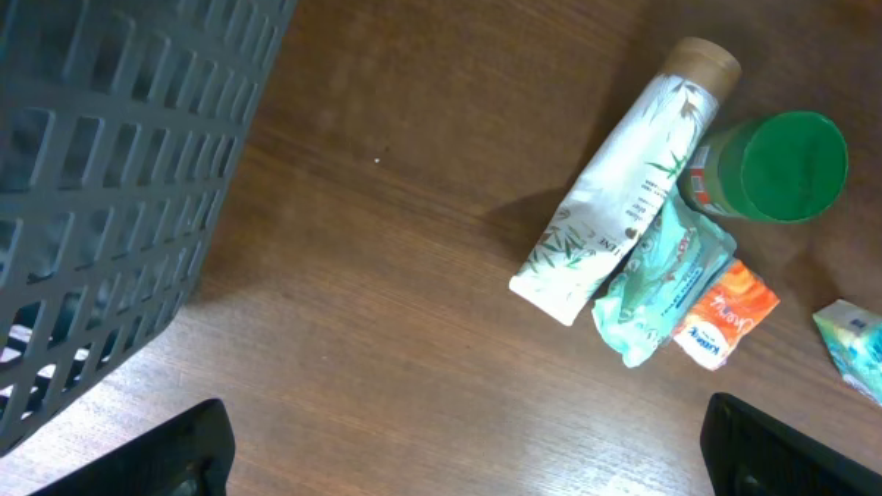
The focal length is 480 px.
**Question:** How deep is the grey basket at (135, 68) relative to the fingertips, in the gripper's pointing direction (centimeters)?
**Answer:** 11.3 cm.

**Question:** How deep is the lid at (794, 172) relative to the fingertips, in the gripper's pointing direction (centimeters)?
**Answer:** 20.3 cm.

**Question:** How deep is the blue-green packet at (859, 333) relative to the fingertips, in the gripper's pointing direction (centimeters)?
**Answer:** 20.7 cm.

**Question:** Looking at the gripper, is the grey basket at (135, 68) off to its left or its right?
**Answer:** Left.

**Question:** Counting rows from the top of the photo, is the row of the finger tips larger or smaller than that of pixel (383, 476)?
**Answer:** Smaller.

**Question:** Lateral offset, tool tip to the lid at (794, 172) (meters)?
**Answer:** 0.193 m to the right.

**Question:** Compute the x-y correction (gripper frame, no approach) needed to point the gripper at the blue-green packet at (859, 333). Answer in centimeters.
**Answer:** 27.8 cm to the right, 12.6 cm down.

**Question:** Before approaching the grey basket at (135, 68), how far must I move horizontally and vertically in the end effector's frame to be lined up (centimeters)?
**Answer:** 12.1 cm to the left, 5.8 cm up.

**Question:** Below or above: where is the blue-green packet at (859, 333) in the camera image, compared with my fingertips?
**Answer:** Above.

